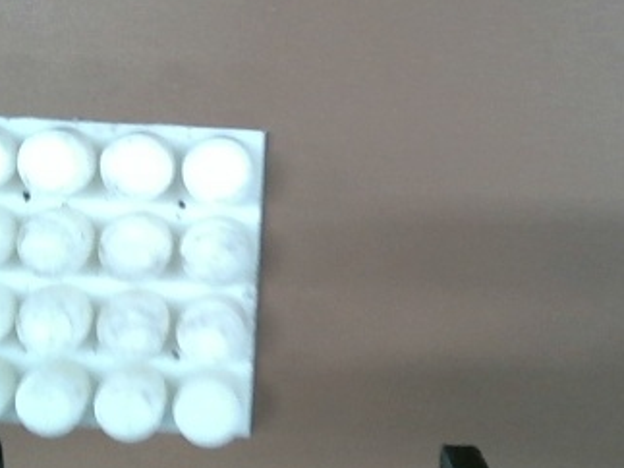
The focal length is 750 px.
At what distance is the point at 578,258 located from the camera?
1.025 feet

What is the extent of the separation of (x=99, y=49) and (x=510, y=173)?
0.568ft

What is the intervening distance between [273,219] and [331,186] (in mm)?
27

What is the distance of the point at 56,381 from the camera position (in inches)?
11.95

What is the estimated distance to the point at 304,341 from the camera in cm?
31.6

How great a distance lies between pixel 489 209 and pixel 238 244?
103 millimetres

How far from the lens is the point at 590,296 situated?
31.5 centimetres

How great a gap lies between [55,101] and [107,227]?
0.057 m

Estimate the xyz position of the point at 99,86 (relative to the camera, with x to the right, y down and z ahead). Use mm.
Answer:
(-86, -60, 295)

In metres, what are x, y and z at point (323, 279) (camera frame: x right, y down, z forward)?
(0.004, 0.018, 0.312)

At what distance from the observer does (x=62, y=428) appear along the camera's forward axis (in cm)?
30.3

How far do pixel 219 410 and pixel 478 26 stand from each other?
0.185m

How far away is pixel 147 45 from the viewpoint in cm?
29.3

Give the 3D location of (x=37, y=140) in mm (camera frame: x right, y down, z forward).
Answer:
(-105, -36, 279)

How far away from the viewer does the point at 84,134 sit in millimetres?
295

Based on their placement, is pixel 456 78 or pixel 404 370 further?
pixel 404 370

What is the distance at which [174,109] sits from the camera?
0.298 m

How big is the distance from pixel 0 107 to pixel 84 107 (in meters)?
0.034

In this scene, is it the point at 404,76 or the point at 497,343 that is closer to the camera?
the point at 404,76

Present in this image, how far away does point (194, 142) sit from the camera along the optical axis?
29.9 cm
